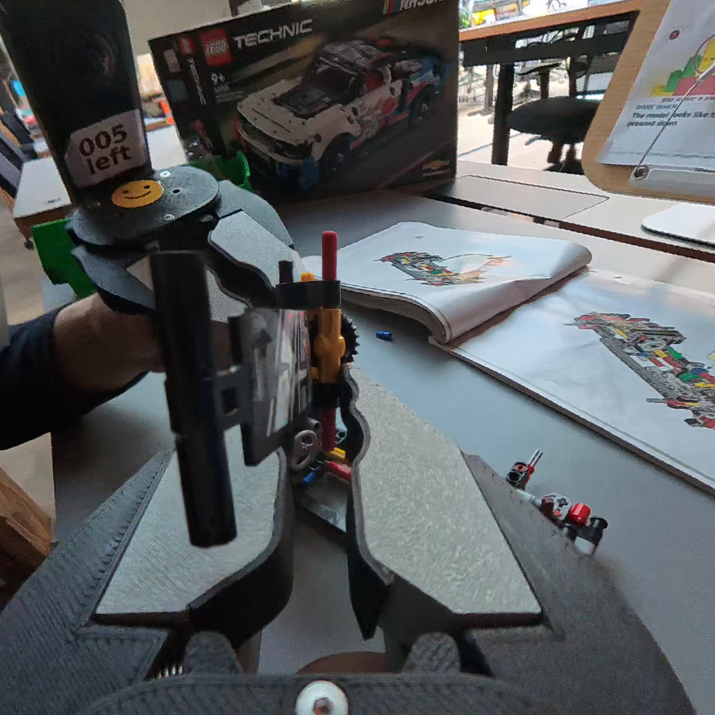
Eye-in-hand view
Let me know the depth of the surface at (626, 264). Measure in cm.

45.9 cm

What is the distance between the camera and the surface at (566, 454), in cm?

27.1 cm

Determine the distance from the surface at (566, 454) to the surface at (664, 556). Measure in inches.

2.9 in

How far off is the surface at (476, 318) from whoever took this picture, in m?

0.386 m

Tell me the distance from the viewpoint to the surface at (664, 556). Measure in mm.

211 mm

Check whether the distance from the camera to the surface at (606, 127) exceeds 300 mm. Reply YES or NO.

YES

